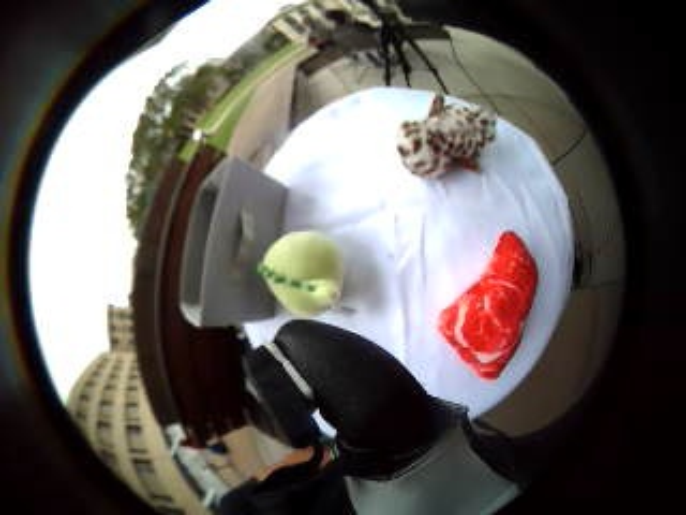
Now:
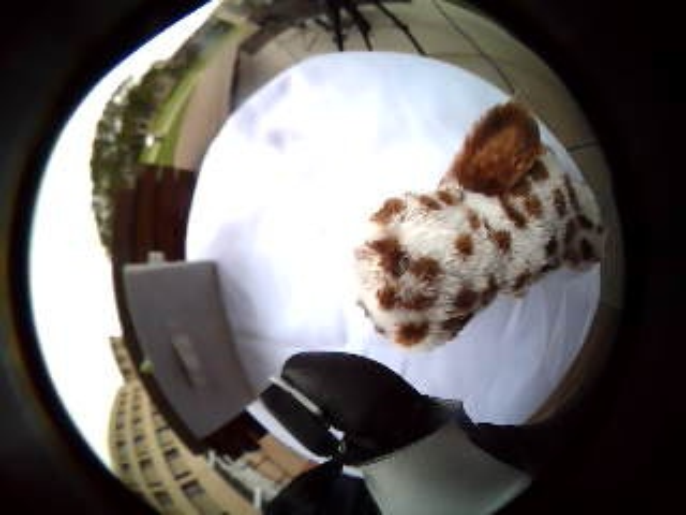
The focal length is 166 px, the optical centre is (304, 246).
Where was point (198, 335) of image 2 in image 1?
[259, 207]
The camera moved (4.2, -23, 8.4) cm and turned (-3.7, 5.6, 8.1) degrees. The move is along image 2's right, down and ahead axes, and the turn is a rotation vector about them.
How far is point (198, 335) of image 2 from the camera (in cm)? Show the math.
Match in image 1: (259, 207)
Lens distortion: too large to triangulate
Depth by eye: about 22.1 cm
